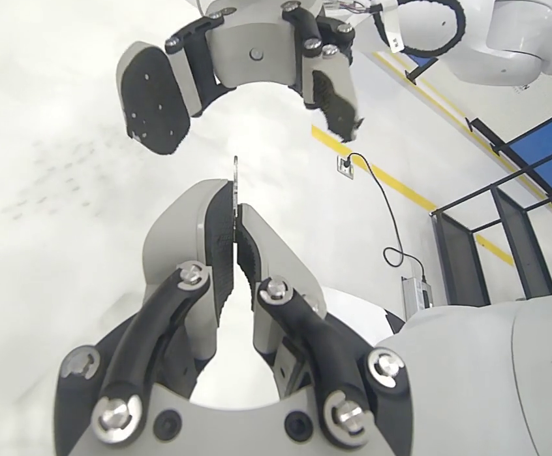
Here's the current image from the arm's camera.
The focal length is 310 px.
From the viewpoint of this photo, point (321,83) is 6 in away.
Between point (110,260) and point (430,440), the one lying at greater depth is point (430,440).
Between point (539,266) and point (76,135), the nearer to the camera turns out to be point (76,135).
Point (76,135) lies at a distance from point (110,260) of about 5 in.
Looking through the camera, point (19,271) is about 9 in away.
Judging by eye, point (65,330) is 9 in from the camera.
Point (19,271) and point (539,266) are 90 in apart.
